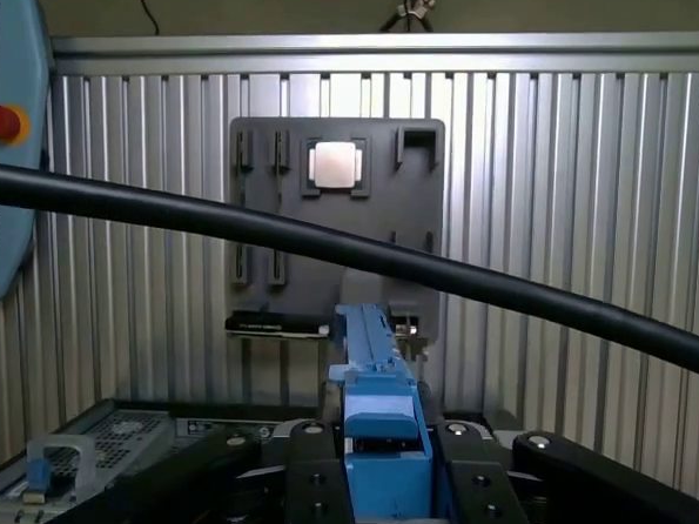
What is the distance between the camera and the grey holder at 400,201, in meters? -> 0.445m.
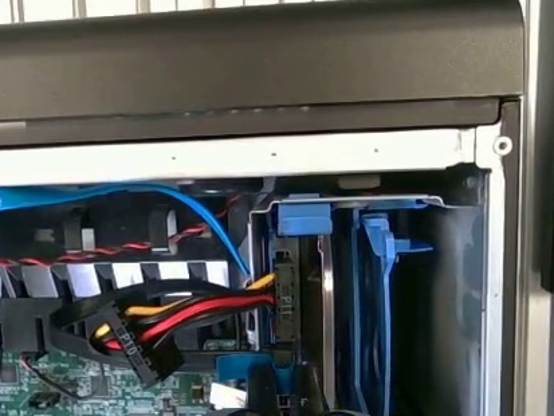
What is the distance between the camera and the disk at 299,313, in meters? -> 0.170m.
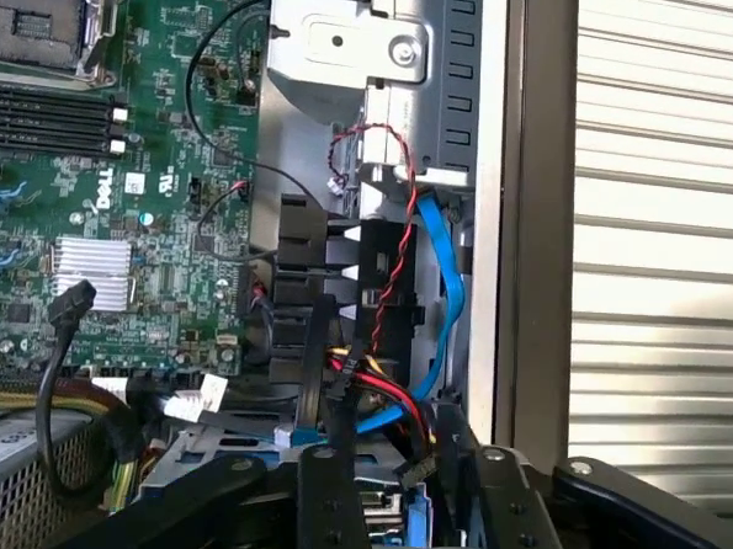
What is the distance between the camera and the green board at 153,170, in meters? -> 0.319m.
